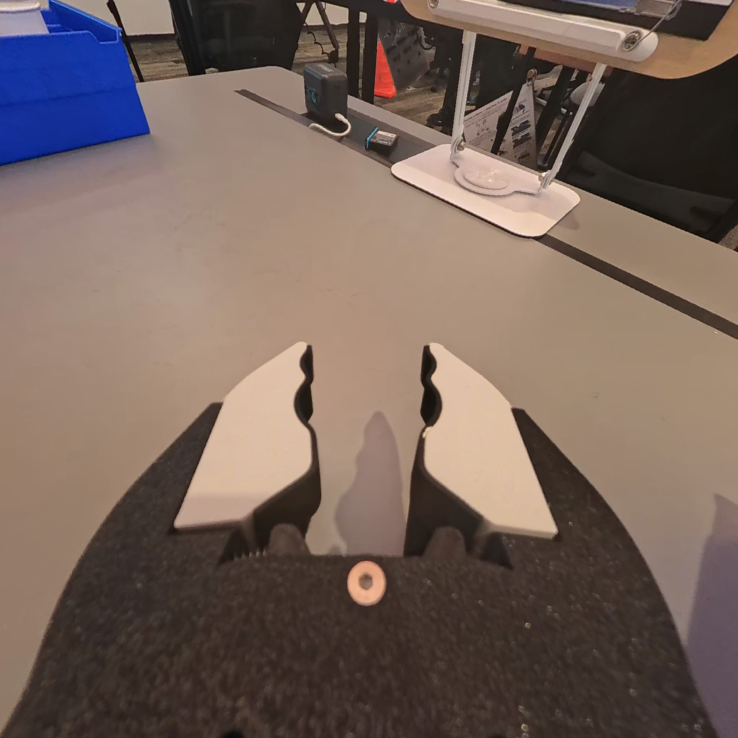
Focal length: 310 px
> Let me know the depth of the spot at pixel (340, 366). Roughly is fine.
0.23 metres
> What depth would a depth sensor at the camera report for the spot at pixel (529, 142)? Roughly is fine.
1.41 metres
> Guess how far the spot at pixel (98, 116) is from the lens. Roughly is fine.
0.39 metres
